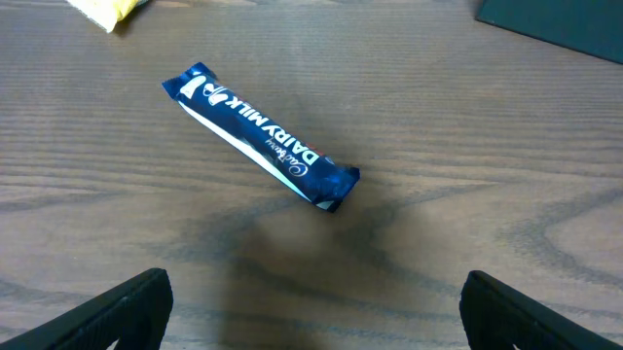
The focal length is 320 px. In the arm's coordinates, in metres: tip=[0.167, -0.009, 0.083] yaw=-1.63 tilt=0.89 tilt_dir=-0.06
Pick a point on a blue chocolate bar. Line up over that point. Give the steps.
Blue chocolate bar: pixel (323, 181)
Going straight down, the gripper lands at: (311, 303)
Error right in the picture ≈ 0.007 m
Error up in the picture ≈ 0.068 m
Picture right, in the arm's axes = (cos(yaw), sin(yaw)) = (cos(-1.63), sin(-1.63)) = (-0.059, -0.998)
Picture up, in the arm's axes = (-sin(yaw), cos(yaw)) = (0.998, -0.059)
Move = error right · picture right + error up · picture up = 0.007 · (-0.059, -0.998) + 0.068 · (0.998, -0.059) = (0.067, -0.011) m
Target = tip + move = (0.167, -0.009) + (0.067, -0.011) = (0.234, -0.020) m
Length of the move = √(0.067² + (-0.011)²) = 0.068 m
Lined up before moving (within 0.02 m)? 0.068 ≥ 0.02, so no
